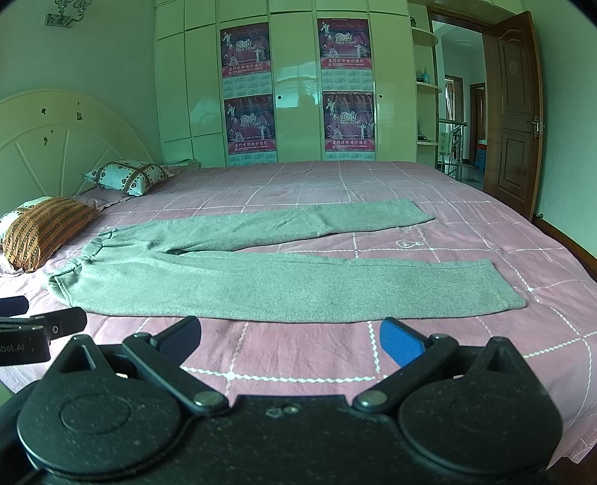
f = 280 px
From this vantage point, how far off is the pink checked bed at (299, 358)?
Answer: Approximately 27.7 cm.
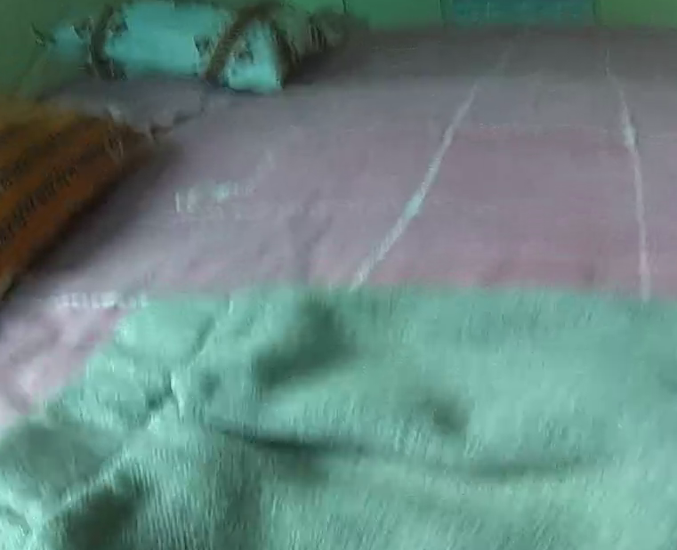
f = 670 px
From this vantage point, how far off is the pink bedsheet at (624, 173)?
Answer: Approximately 44.4 cm.
